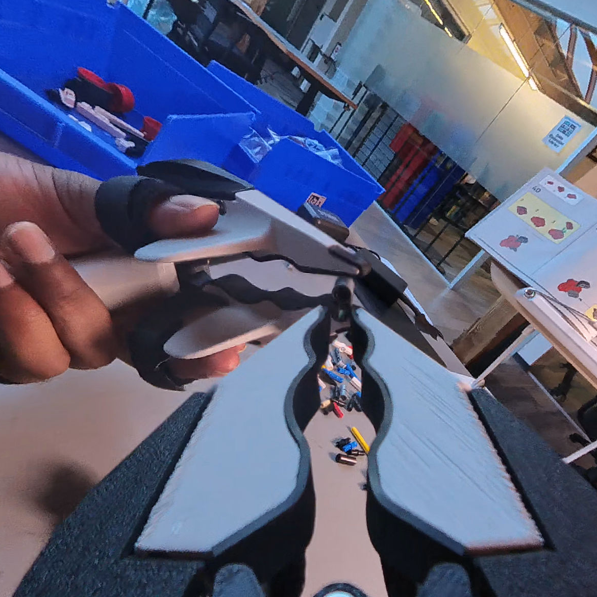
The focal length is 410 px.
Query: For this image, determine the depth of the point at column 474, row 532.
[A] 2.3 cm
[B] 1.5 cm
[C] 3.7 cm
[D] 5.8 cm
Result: [D] 5.8 cm
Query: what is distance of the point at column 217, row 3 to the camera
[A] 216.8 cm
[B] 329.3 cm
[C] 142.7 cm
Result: [B] 329.3 cm
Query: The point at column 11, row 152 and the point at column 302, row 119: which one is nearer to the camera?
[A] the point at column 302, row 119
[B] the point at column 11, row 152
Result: [B] the point at column 11, row 152
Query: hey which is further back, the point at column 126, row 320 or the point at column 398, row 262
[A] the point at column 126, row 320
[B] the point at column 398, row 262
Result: [B] the point at column 398, row 262
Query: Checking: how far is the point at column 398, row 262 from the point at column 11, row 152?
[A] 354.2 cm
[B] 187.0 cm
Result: [A] 354.2 cm
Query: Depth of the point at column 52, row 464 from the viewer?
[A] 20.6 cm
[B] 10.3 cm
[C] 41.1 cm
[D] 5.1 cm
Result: [A] 20.6 cm
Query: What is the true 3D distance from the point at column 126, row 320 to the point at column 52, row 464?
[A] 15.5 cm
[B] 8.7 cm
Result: [B] 8.7 cm
